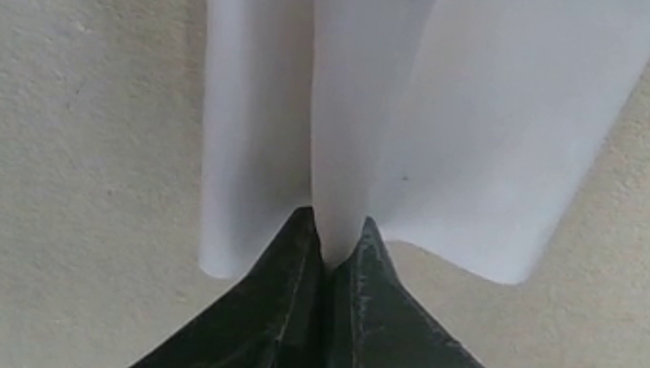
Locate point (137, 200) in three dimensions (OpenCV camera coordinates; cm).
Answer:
(-3.4, 0.3, 15.3)

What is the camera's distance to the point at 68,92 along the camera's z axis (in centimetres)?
13.5

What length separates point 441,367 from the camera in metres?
0.08

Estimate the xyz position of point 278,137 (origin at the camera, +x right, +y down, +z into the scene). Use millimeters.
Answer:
(-7, -8, 136)

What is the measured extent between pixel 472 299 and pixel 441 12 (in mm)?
81

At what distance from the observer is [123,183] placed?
0.491ft

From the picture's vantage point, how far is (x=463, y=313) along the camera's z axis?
7.49 inches

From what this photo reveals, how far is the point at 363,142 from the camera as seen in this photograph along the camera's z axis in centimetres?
13.0

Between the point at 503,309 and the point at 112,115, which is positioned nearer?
the point at 112,115

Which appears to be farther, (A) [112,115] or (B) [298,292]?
(A) [112,115]

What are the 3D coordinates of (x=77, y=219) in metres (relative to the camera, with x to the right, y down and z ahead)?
(-0.044, 0.006, 0.154)

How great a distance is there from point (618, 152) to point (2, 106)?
0.11 m

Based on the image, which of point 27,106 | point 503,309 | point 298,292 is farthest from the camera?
point 503,309

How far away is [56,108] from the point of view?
0.14 meters

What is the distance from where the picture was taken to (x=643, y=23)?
0.432 feet

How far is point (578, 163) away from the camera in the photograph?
6.05 inches

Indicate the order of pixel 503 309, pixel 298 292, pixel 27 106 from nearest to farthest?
pixel 298 292, pixel 27 106, pixel 503 309

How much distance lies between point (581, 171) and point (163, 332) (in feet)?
0.30

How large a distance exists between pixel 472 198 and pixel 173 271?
0.06m

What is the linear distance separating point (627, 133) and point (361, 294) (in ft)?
0.27

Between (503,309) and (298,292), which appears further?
(503,309)

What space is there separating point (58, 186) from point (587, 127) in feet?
0.31

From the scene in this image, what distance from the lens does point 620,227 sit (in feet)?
0.58
